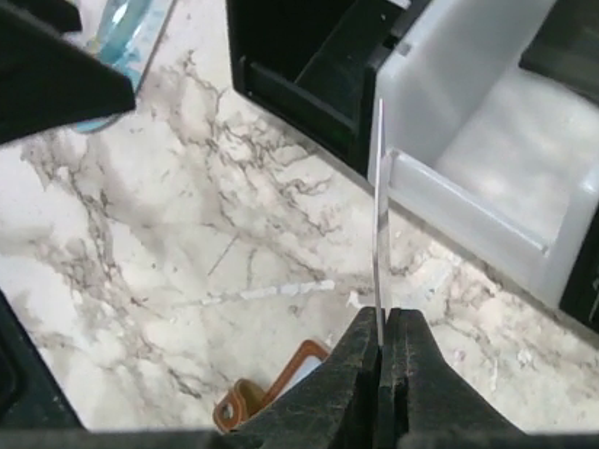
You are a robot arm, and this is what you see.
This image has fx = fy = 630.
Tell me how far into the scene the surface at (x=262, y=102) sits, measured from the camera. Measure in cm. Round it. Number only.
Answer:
39
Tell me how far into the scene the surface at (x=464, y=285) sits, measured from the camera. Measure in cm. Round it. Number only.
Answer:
32
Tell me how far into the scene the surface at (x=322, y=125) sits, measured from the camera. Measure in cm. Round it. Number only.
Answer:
36
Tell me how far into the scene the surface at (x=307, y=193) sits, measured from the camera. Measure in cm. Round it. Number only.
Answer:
39
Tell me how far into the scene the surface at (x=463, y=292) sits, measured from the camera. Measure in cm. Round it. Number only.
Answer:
32
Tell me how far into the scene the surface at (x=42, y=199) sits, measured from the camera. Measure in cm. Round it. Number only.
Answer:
51
